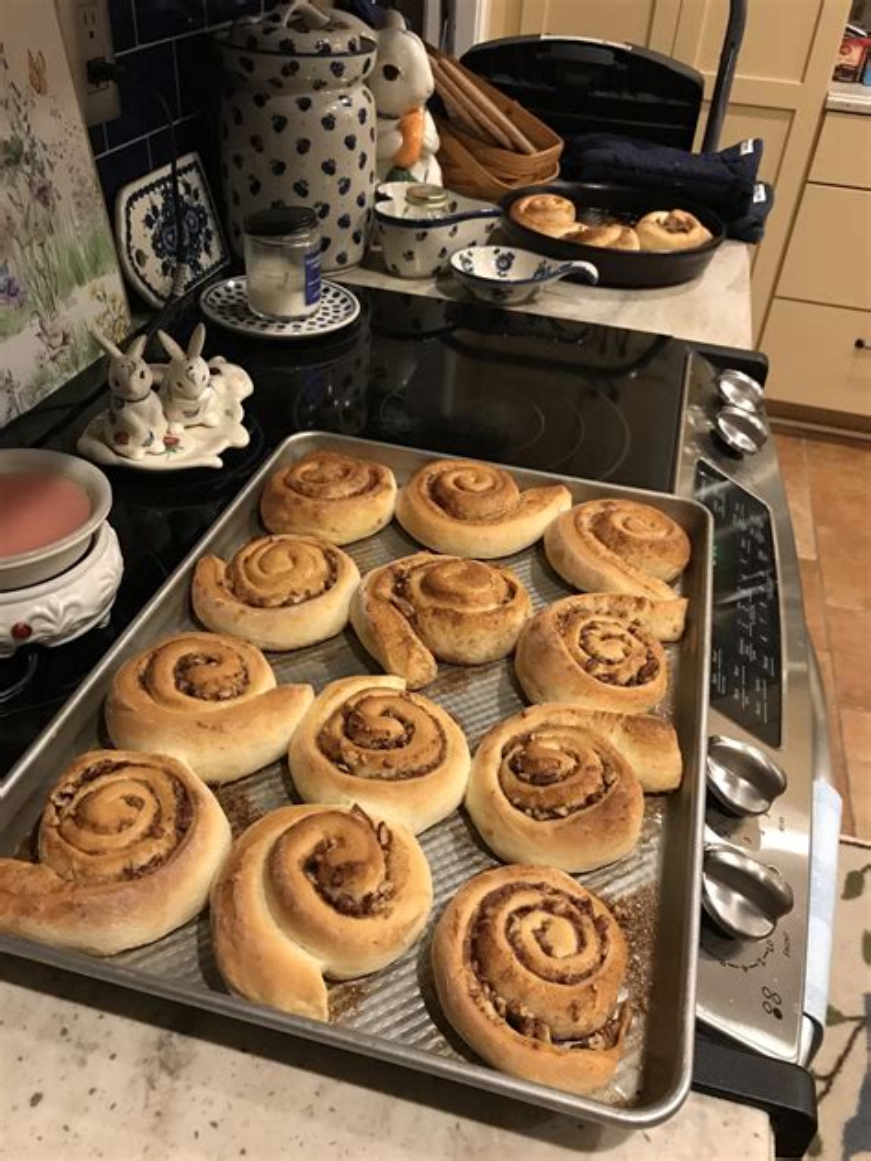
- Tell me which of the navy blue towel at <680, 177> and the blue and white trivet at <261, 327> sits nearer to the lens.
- the blue and white trivet
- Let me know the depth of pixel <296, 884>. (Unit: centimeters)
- approx. 106cm
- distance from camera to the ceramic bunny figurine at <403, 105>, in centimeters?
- approx. 174cm
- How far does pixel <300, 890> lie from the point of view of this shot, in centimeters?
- approx. 106cm
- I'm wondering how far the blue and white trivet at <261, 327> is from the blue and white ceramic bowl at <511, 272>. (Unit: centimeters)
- approx. 32cm
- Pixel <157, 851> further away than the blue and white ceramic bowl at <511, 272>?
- no
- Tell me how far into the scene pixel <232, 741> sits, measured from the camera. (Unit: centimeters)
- approx. 114cm
